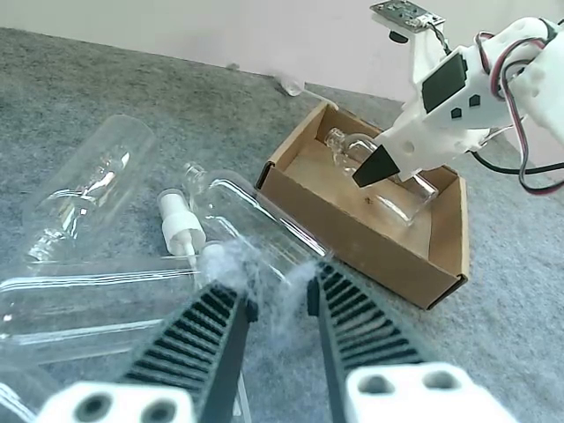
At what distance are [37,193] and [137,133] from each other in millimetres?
97

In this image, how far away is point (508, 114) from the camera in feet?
0.71

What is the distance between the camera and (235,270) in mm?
129

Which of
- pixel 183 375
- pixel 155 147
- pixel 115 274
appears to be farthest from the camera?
pixel 155 147

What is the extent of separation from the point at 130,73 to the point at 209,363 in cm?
34.6

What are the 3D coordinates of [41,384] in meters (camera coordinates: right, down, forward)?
(-0.101, 0.073, 0.167)

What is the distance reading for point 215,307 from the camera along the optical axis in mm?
115

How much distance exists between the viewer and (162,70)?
397 mm

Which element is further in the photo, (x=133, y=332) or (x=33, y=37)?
(x=33, y=37)

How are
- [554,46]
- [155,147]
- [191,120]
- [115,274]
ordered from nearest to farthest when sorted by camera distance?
[554,46]
[115,274]
[155,147]
[191,120]

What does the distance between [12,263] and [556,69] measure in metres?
0.28

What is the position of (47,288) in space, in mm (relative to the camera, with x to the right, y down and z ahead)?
(-116, 39, 198)

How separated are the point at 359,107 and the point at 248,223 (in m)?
0.31

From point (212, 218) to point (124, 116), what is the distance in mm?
124

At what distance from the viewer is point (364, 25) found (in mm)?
486

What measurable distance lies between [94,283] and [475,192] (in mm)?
415

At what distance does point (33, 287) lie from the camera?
0.20 meters

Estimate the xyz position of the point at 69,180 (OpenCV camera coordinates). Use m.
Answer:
(-0.135, -0.019, 0.253)

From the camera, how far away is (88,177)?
261 mm

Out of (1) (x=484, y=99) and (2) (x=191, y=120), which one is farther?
(2) (x=191, y=120)

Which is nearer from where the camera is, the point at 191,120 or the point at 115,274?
the point at 115,274

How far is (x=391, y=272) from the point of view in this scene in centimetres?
27.8

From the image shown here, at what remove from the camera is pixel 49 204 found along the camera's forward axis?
23.5 centimetres
